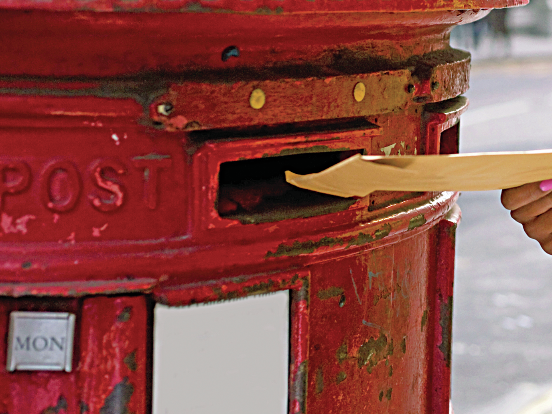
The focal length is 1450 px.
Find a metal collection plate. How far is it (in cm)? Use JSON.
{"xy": [40, 341], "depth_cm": 105.3}
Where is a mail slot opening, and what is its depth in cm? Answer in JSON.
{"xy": [273, 189], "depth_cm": 118.3}
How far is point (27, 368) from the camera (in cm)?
105.7
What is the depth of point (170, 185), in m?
1.072
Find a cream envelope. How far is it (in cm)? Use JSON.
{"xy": [498, 168], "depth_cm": 108.1}
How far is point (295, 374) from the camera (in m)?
1.138
